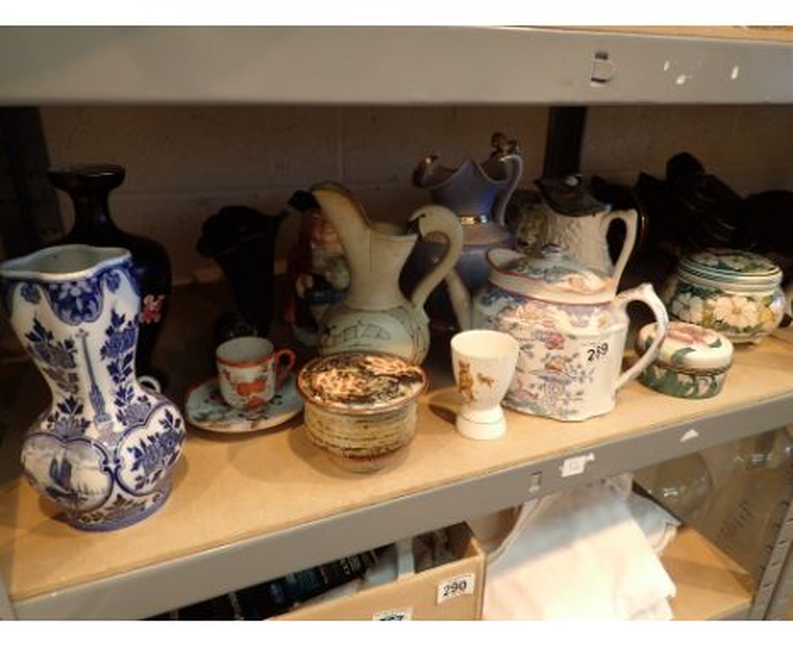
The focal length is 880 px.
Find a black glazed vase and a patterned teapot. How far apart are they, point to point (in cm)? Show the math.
Black glazed vase: pixel (112, 236), depth ≈ 72.7 cm
Patterned teapot: pixel (560, 329), depth ≈ 74.8 cm
Gap in the image plane ≈ 38.0 cm
Depth gap = 74.8 − 72.7 = 2.1 cm
Straight-line distance = √(gap in the image plane² + depth gap²) = √(38.0² + 2.1²) = 38.1 cm
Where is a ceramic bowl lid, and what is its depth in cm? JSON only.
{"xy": [361, 382], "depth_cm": 71.4}
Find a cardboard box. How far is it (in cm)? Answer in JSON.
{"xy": [414, 592], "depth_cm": 75.3}
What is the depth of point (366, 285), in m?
0.770
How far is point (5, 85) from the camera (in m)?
0.490
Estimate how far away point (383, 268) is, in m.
0.762
